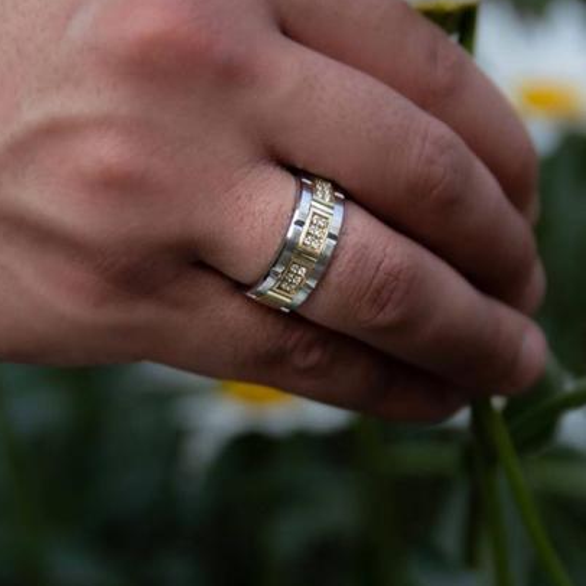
Query: Which is farther from the spot the photo was taken from, the point at (575, 103) or the point at (510, 129)? Reply in plain English.
Result: The point at (575, 103) is the farther one.
Query: i need the depth for the ring
Reply in plain English.
Result: The ring sits about 33.6 cm away.
Query: What's the range from the camera to the point at (285, 107)? Reply in plain English.
Result: Maybe 33.2 cm.
Query: what depth is the point at (429, 241) at
Reply in plain English.
Result: Depth: 35.8 cm.
